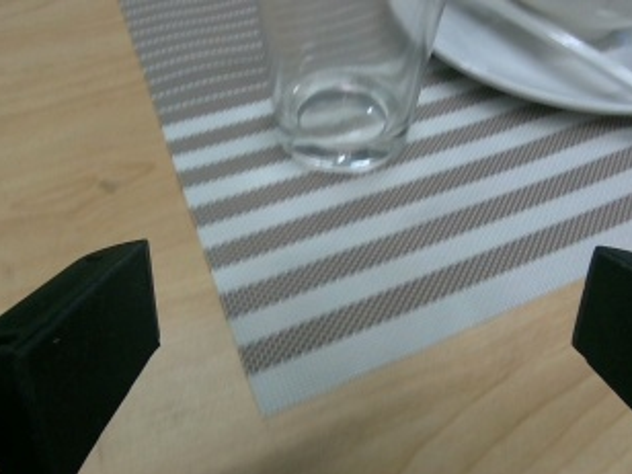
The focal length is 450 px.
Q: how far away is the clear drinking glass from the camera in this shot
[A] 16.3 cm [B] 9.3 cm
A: [A] 16.3 cm
